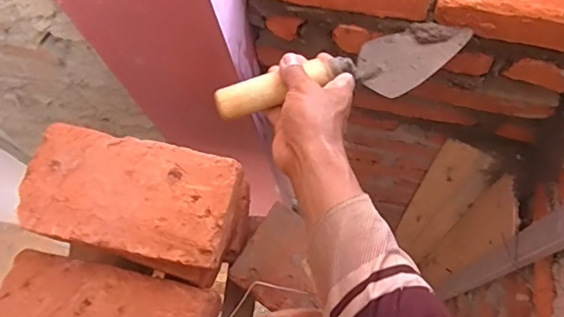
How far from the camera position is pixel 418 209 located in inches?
44.86

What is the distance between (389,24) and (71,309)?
43.3cm

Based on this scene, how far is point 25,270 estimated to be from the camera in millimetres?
508

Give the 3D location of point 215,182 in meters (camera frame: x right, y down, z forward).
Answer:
(-0.061, 0.021, 0.465)

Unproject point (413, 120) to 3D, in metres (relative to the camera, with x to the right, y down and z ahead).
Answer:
(0.207, -0.060, 0.741)

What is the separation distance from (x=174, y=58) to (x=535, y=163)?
0.505 metres

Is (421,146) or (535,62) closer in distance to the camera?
(535,62)

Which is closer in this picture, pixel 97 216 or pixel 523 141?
pixel 97 216

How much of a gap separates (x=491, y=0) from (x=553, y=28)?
71 mm

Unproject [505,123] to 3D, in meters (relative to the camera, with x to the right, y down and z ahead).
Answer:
(0.316, -0.049, 0.656)

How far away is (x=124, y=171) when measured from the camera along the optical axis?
473 millimetres

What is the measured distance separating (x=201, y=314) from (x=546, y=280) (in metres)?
0.412

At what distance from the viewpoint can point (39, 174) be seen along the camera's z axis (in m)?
0.479

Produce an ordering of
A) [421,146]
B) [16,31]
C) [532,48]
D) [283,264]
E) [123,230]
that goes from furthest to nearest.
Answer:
[421,146] > [16,31] > [283,264] > [532,48] > [123,230]

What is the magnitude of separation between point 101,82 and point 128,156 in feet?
0.974

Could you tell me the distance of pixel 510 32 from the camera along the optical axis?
1.570ft

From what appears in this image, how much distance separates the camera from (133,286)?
0.484m

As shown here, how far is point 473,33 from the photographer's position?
49.1 cm

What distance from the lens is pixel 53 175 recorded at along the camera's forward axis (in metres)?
0.478

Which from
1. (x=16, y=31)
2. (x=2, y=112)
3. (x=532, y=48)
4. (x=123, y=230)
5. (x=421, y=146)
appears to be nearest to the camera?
(x=123, y=230)

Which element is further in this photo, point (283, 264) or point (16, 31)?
point (16, 31)

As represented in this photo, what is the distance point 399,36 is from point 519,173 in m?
0.322

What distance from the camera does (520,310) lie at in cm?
66.3
